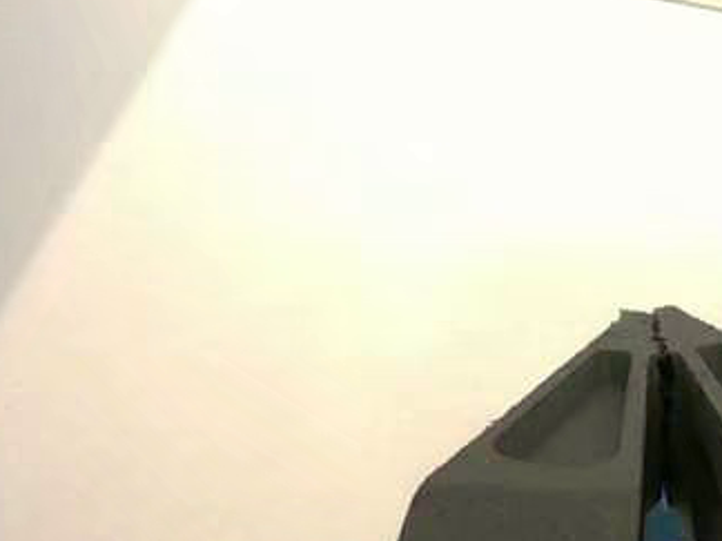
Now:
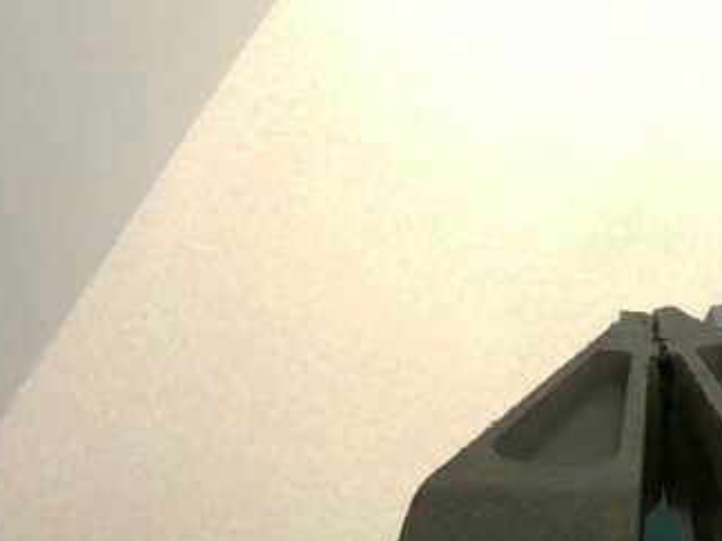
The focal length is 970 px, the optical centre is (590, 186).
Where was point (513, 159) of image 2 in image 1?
[376, 241]
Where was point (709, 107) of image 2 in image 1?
[569, 171]
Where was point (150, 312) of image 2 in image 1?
[2, 439]
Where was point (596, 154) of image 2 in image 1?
[459, 228]
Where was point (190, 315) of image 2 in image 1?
[46, 436]
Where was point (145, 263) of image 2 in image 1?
out of view
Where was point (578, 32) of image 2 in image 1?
[435, 109]
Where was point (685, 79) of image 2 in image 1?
[543, 145]
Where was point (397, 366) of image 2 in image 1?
[268, 464]
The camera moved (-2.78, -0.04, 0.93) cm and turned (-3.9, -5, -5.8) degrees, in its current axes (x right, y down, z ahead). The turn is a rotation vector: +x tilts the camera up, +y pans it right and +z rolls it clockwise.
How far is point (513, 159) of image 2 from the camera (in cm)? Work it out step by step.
In image 1: (376, 241)
Lens distortion: small
Without the rotation = (376, 241) rotated by (3.9, 5, 5.8) degrees = (462, 157)
Disparity in x = 462 - 513 = -51 px
Pixels from centre = 462 - 590 = -128 px
Depth = (focal length · move right - pixels from centre · move ahead) / disparity = (970 · (-2.78) - (-128) · 0.93) / (-51) = (-2696.6 - (-119.04)) / (-51) = -2577.56 / (-51) = 50.5 cm
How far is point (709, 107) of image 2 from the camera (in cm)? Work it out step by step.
In image 1: (569, 171)
Lens distortion: small
Without the rotation = (569, 171) rotated by (3.9, 5, 5.8) degrees = (659, 107)
Disparity in x = 659 - 709 = -50 px
Pixels from centre = 659 - 590 = 69 px
Depth = (focal length · move right - pixels from centre · move ahead) / disparity = (970 · (-2.78) - 69 · 0.93) / (-50) = (-2696.6 - 64.17) / (-50) = -2760.77 / (-50) = 55.2 cm
